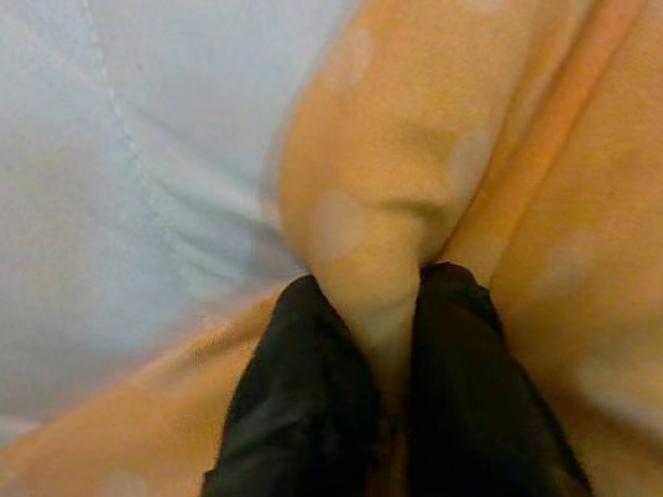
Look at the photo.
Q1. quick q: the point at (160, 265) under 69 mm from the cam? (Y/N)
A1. N

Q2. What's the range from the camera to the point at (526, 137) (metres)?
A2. 0.079 m from the camera.

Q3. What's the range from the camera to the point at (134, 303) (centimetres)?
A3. It's 10.2 cm away.

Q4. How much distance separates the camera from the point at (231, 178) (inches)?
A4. Approximately 3.5 in.

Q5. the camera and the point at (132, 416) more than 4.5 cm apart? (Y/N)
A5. Y

